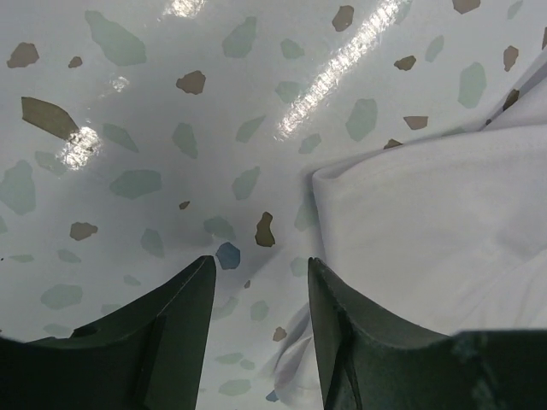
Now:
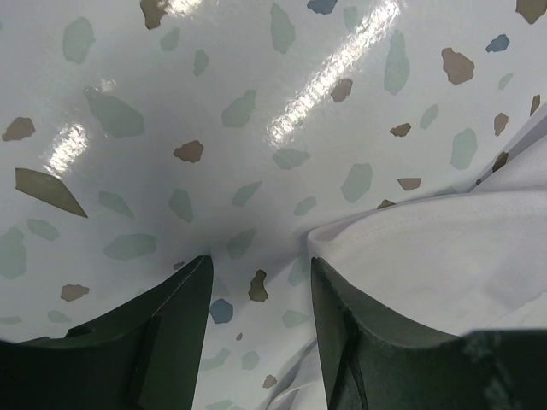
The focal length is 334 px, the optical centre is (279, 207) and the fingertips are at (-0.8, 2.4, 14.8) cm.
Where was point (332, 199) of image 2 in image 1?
[337, 137]
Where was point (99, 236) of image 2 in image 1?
[105, 171]
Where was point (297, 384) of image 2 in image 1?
[309, 333]
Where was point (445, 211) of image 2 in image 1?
[454, 150]
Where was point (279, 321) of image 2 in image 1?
[287, 269]
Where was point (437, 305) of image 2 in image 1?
[448, 254]
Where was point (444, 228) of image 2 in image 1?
[454, 169]
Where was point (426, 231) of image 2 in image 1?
[434, 173]
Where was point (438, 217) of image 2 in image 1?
[447, 156]
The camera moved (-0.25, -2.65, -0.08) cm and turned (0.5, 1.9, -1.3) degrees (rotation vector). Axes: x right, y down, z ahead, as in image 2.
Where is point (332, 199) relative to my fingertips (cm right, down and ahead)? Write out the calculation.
Match in image 1: (337, 137)
Lens distortion: small
Without the rotation = (337, 137) rotated by (-0.5, -1.9, 1.3) degrees = (327, 142)
Disparity in y = 142 − 199 = -57 px
Pixels from centre = 142 − 207 = -65 px
Depth = (focal length × move down − pixels from centre × move ahead) ÷ disparity = (334 × (-2.65) − (-65) × (-0.08)) ÷ (-57) = (-885.1 − 5.2) ÷ (-57) = -890.3 ÷ (-57) = 15.6 cm
Right of the camera = (x − centre x) × depth ÷ focal length = (332 − 279) × 15.6 ÷ 334 = 2.5 cm
Down from the camera = (y − centre y) × depth ÷ focal length = (199 − 207) × 15.6 ÷ 334 = -0.4 cm
From the fingertips = (right, down, depth) − fingertips = (2.5, -0.4, 15.6) − (-0.8, 2.4, 14.8) = (3.3, -2.8, 0.8) cm
Is that point where the fingertips would close? no
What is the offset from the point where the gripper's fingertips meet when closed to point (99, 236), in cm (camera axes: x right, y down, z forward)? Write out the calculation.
Match in image 1: (105, 171)
Lens distortion: small
Without the rotation = (105, 171) rotated by (-0.5, -1.9, 1.3) degrees = (92, 169)
Disparity in y = 169 − 236 = -67 px
Pixels from centre = 169 − 207 = -38 px
Depth = (focal length × move down − pixels from centre × move ahead) ÷ disparity = (334 × (-2.65) − (-38) × (-0.08)) ÷ (-67) = (-885.1 − 3.04) ÷ (-67) = -888.14 ÷ (-67) = 13.3 cm
Right of the camera = (x − centre x) × depth ÷ focal length = (99 − 279) × 13.3 ÷ 334 = -7.2 cm
Down from the camera = (y − centre y) × depth ÷ focal length = (236 − 207) × 13.3 ÷ 334 = 1.2 cm
From the fingertips = (right, down, depth) − fingertips = (-7.2, 1.2, 13.3) − (-0.8, 2.4, 14.8) = (-6.4, -1.2, -1.5) cm
Is that point where the fingertips would close? no
